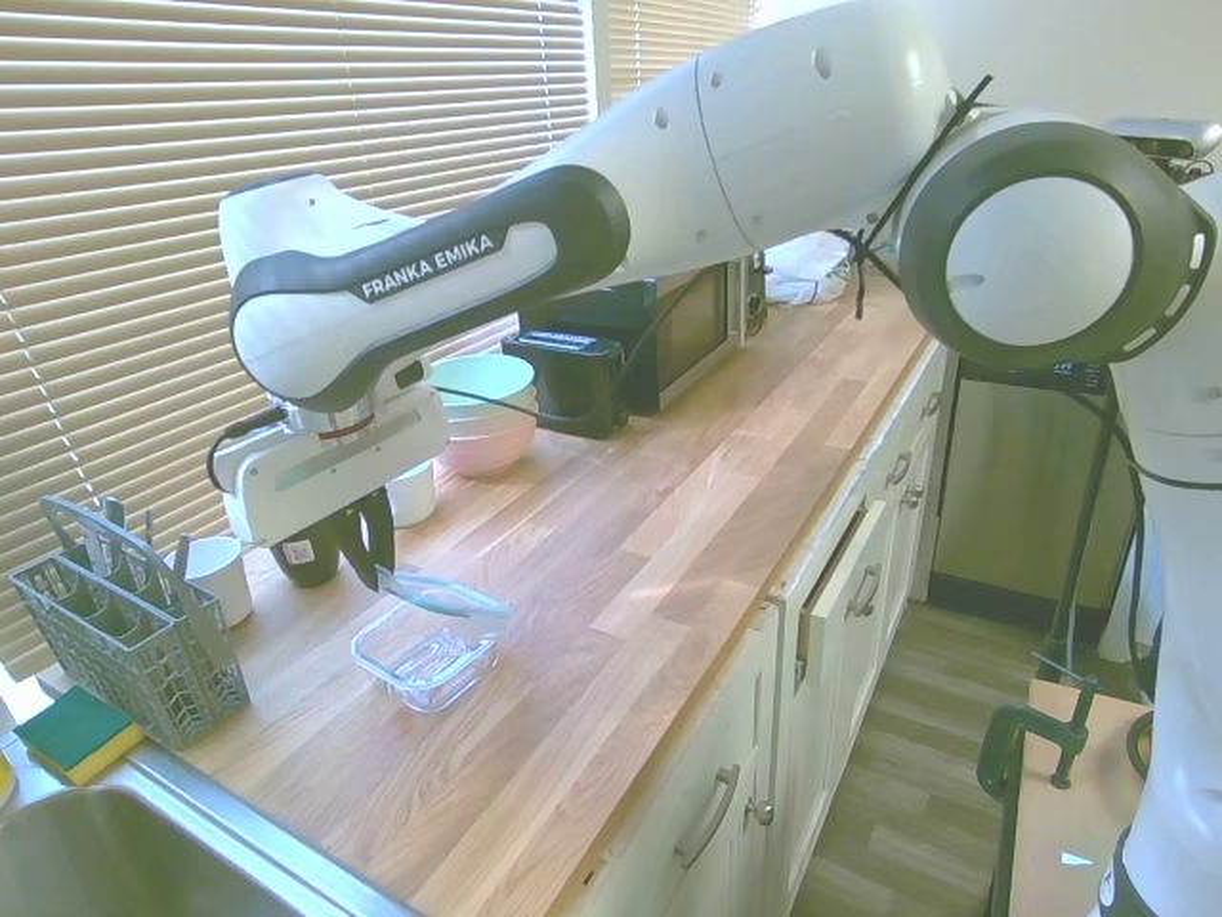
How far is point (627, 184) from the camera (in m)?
0.383
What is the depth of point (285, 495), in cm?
58.2
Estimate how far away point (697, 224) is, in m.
0.396
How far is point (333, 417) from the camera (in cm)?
57.4
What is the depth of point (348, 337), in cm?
42.4
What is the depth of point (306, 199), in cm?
51.0
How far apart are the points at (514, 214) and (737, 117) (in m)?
0.120
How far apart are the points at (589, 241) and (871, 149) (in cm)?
14.3
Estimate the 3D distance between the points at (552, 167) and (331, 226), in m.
0.207
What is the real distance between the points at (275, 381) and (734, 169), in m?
0.285
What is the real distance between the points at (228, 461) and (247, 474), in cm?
1.7
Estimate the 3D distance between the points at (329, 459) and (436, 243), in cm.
27.7
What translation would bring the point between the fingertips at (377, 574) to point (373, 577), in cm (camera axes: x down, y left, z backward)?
0.1, -0.1, 1.6
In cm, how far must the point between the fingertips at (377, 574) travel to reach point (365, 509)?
7.2
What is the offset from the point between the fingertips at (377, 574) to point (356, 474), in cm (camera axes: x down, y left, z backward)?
-9.3, -0.3, 6.5
